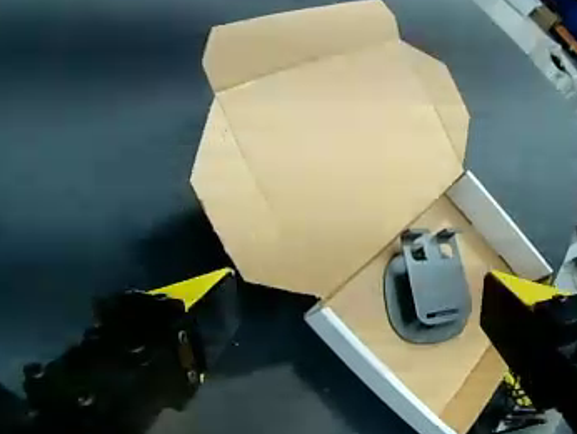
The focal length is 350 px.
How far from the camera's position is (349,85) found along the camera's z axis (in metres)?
0.240

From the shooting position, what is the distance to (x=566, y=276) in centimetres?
133.8

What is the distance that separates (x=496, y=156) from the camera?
374mm

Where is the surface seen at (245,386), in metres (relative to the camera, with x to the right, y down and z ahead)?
(-0.033, 0.114, 0.218)

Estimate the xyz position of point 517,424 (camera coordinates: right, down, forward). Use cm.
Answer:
(66.1, 71.9, 81.2)

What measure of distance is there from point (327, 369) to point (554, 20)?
434.3cm

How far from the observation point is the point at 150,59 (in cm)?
29.6

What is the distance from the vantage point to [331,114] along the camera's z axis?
0.231 meters

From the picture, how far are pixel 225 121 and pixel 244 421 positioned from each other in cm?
19.1

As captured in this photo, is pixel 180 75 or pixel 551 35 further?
pixel 551 35

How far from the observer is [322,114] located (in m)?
0.228

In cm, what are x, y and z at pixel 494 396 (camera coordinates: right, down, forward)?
(61.7, 63.0, 90.7)

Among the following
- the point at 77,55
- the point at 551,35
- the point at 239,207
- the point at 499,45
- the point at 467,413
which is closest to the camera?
the point at 239,207

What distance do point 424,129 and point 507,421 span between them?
1.141m

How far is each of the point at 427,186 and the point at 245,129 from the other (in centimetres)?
15.6

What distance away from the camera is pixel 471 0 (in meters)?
0.573

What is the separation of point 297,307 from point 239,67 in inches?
6.55

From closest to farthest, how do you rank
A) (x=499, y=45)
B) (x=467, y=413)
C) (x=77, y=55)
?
1. (x=467, y=413)
2. (x=77, y=55)
3. (x=499, y=45)

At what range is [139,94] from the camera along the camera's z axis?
0.280m

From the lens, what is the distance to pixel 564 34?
2631 mm

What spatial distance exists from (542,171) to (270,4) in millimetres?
432

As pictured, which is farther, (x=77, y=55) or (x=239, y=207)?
(x=77, y=55)
